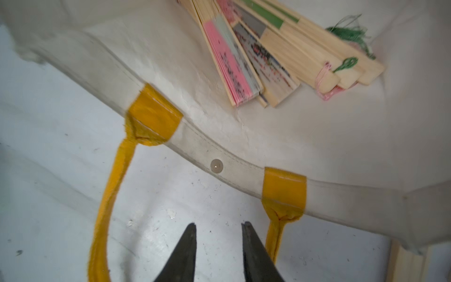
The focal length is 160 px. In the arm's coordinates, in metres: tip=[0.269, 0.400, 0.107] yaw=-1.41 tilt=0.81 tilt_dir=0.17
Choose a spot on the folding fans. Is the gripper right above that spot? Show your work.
Folding fans: at (281, 56)
Spot straight below the gripper: (222, 217)
Offset right in the picture: about 0.069 m
Offset up in the picture: about 0.166 m
Picture right, in the arm's axes = (cos(yaw), sin(yaw)) = (cos(-1.41), sin(-1.41)) = (0.160, -0.987)
Picture up, in the arm's axes = (-sin(yaw), cos(yaw)) = (0.987, 0.160)
Move = offset right * picture right + offset up * picture up = 0.069 * (0.160, -0.987) + 0.166 * (0.987, 0.160) = (0.175, -0.042) m
New position = tip + move = (0.269, 0.400) + (0.175, -0.042) = (0.444, 0.358) m
Distance to move = sqrt(0.175^2 + (-0.042)^2) = 0.180 m
Lined up (within 0.02 m)? 0.180 >= 0.02, so no
